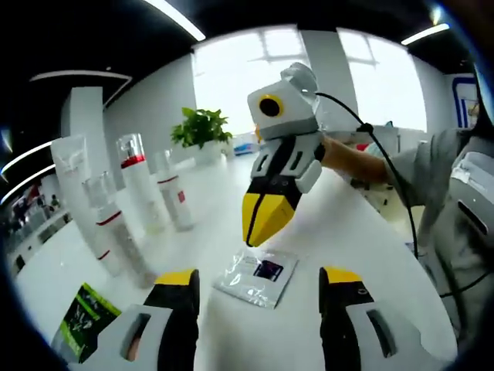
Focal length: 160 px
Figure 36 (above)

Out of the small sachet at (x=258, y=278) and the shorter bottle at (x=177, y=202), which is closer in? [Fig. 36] small sachet
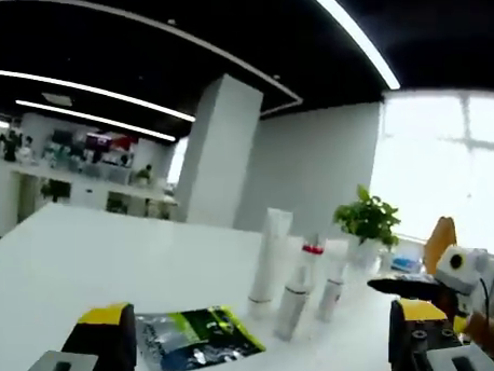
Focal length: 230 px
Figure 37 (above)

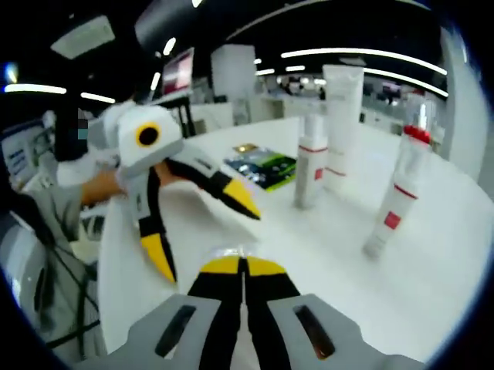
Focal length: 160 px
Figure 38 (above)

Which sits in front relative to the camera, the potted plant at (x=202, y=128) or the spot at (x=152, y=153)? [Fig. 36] potted plant at (x=202, y=128)
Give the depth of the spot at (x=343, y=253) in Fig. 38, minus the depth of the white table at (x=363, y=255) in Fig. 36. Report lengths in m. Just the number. 0.021
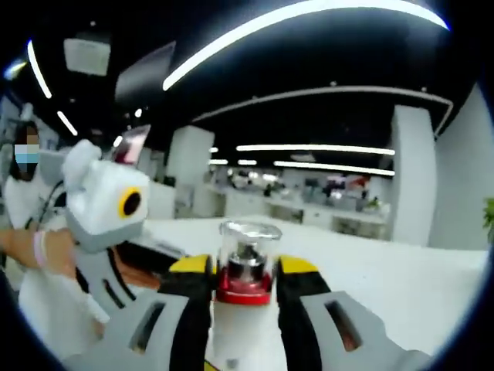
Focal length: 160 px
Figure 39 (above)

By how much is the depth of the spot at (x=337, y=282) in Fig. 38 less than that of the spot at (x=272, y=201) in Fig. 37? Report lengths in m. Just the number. 3.390
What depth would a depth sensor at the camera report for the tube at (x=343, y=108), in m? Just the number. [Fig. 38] 0.170
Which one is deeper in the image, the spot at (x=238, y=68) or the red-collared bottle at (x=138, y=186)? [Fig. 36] spot at (x=238, y=68)
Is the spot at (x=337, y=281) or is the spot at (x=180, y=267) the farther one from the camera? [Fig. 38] spot at (x=180, y=267)
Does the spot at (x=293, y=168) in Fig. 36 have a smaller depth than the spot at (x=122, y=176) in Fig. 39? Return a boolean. false
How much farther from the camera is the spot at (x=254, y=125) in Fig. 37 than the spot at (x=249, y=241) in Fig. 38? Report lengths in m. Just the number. 3.020
